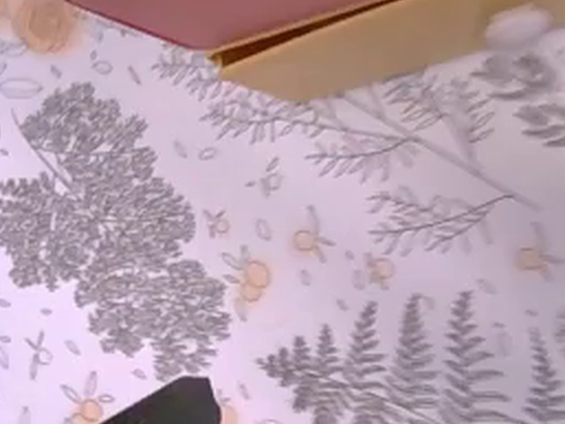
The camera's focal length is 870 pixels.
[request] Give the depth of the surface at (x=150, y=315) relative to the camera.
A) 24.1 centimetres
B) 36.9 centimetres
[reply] B)
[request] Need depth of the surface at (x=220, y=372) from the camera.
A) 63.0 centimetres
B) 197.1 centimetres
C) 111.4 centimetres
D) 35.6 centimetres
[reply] D)
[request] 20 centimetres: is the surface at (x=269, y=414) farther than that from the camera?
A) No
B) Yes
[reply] B)
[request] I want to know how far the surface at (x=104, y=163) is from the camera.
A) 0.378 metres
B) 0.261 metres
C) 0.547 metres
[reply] A)
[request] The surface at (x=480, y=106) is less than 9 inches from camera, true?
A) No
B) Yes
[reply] A)
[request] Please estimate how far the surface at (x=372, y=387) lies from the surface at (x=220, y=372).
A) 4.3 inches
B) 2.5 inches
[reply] B)
